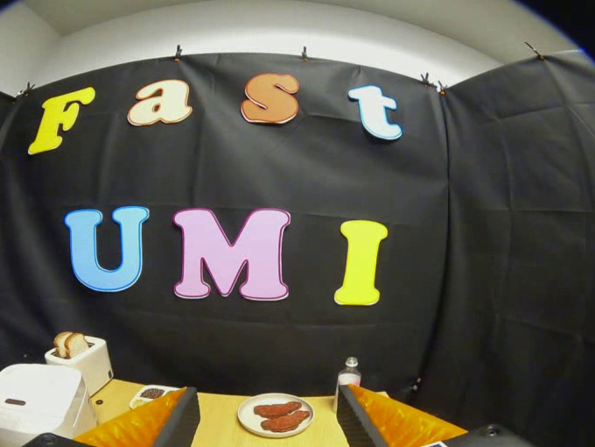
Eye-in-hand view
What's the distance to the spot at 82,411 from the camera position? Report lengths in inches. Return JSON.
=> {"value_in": 12.2}
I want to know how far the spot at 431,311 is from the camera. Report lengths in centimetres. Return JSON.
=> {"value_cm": 91.0}
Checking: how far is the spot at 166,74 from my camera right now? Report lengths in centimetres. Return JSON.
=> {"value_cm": 86.0}
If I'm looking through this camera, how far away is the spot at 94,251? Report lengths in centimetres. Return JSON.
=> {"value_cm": 73.5}
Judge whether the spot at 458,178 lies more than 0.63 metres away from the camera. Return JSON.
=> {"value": true}
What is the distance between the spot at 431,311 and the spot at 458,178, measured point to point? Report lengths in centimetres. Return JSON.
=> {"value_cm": 58.1}
